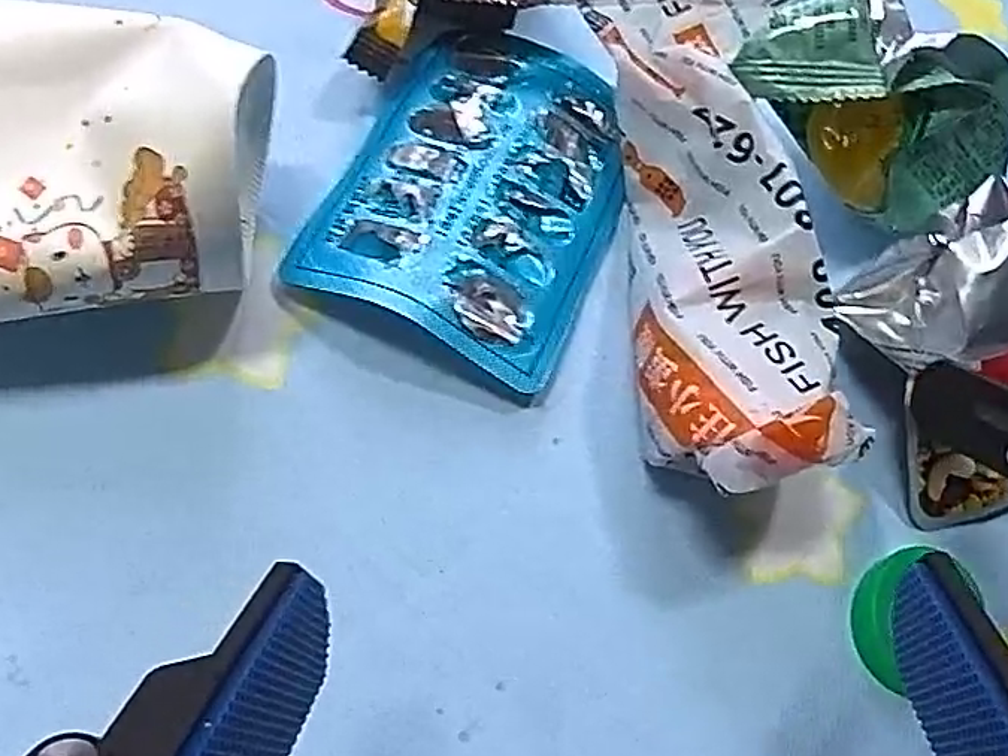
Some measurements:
Question: Suppose someone pokes the green packet @ [904, 114] so it slides right in the picture; does it go toward the centre or away from the centre of the frame?
Answer: Away from the centre

Question: Sweeping sideways from the photo's centre, which direction gets you to the green packet @ [904, 114] before you hit the edge, left or right?
Answer: Right

